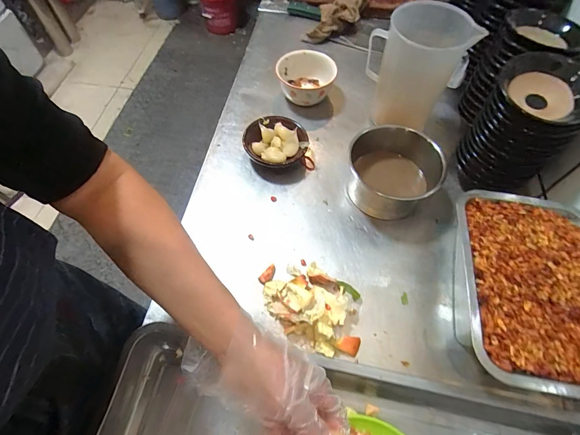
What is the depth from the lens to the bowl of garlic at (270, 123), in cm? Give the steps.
Edges: (241, 141), (309, 141)
True size parallel to the image plane ≈ 12.8 cm
Size in the image = 309 − 241 = 68 px
Focal length ≈ 320 px
Distance from the camera = focal length × true size / size in the image = 320 × 12.8 / 68 = 60.2 cm
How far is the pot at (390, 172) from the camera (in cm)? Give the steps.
Edges: (350, 170), (447, 170)
True size parallel to the image plane ≈ 16.8 cm
Size in the image = 447 − 350 = 97 px
Distance from the camera = focal length × true size / size in the image = 320 × 16.8 / 97 = 55.4 cm
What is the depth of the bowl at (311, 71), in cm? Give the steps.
Edges: (275, 72), (337, 72)
True size parallel to the image plane ≈ 13.2 cm
Size in the image = 337 − 275 = 62 px
Distance from the camera = focal length × true size / size in the image = 320 × 13.2 / 62 = 68.1 cm
